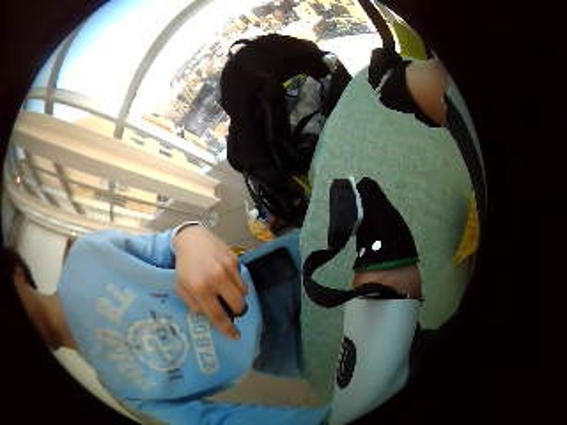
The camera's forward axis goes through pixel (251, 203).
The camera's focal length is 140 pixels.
**What is the depth value of the surface at (275, 82)?**
approx. 12.0 inches

**How far is the surface at (254, 278) from where the picture was taken?**
approx. 12.1 inches

**Between the surface at (275, 82) and the surface at (254, 278), what's the distance?**
approx. 20.9 inches

